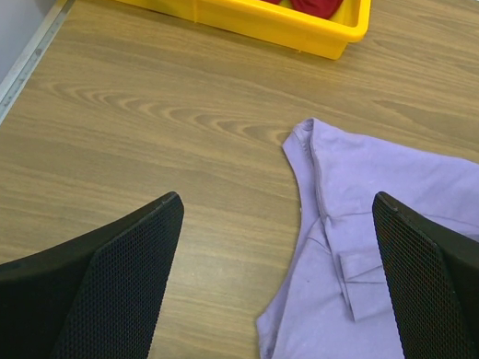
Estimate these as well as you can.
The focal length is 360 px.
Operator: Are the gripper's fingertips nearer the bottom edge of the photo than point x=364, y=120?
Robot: Yes.
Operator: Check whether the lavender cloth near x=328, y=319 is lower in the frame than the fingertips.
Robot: Yes.
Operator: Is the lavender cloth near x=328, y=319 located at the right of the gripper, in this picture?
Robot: yes
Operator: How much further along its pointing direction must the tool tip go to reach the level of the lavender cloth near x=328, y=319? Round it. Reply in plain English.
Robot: For the fingertips to be even with the lavender cloth near x=328, y=319, the arm must advance 1 cm.
